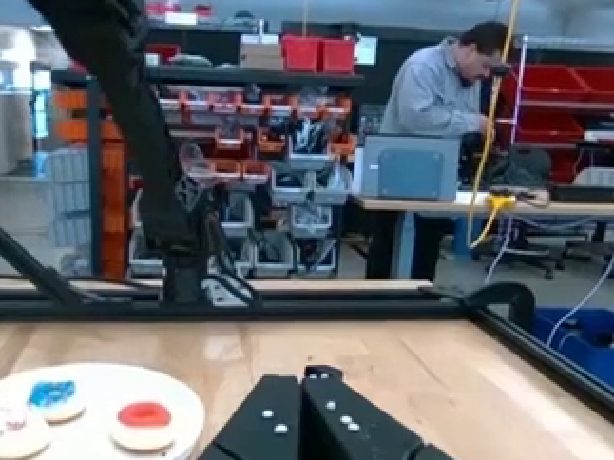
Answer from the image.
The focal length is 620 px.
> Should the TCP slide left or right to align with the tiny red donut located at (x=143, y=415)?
Left
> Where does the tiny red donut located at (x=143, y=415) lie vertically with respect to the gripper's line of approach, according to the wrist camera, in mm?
Down by 201 millimetres
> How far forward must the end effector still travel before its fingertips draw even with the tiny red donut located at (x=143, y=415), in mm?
About 306 millimetres
